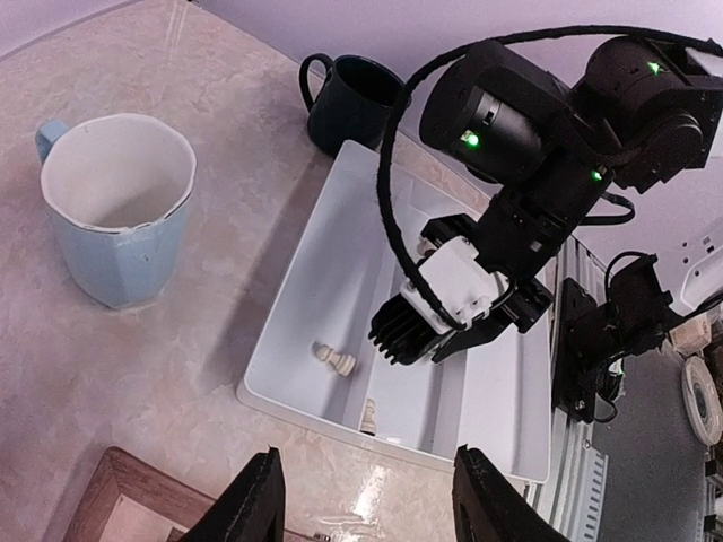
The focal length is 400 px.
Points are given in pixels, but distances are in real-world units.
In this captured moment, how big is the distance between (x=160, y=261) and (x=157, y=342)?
2.81 inches

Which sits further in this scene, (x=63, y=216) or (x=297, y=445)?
(x=297, y=445)

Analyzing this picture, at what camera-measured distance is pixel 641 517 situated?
35.6 centimetres

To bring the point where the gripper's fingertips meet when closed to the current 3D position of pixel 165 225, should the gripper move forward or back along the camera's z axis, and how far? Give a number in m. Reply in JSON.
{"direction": "forward", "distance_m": 0.080}

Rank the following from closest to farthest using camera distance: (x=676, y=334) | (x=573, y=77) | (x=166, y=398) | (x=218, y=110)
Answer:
(x=166, y=398)
(x=218, y=110)
(x=573, y=77)
(x=676, y=334)

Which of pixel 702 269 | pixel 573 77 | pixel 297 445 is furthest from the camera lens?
pixel 573 77

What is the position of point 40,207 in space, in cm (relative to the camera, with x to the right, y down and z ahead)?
(-25.3, -5.1, 23.9)

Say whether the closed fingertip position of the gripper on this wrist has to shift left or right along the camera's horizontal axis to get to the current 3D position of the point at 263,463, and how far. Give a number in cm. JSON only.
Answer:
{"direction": "left", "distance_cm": 2.5}

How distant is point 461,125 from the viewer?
192 millimetres

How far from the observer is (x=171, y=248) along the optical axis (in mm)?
203

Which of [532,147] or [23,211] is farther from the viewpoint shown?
[23,211]

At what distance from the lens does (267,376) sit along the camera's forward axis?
0.266 metres

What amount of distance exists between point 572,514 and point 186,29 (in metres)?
0.726

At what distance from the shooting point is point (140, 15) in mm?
399

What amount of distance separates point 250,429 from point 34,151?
297 millimetres

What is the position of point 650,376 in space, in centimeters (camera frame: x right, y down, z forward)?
(46.1, 16.8, 51.0)

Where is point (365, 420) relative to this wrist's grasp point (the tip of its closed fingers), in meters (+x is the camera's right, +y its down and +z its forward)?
(0.001, 0.059, 0.186)

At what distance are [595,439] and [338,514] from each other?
324mm

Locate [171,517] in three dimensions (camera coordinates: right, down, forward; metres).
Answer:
(-0.105, 0.135, 0.173)

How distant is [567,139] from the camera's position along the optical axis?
18.8cm

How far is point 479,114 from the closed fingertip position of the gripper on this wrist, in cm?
17.2

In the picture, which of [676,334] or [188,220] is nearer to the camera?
[188,220]

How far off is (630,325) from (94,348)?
0.467 meters

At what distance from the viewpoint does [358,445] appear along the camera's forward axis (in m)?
0.267

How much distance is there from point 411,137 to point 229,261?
14.11 inches

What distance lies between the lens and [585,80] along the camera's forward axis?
190mm

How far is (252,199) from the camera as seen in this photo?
338 millimetres
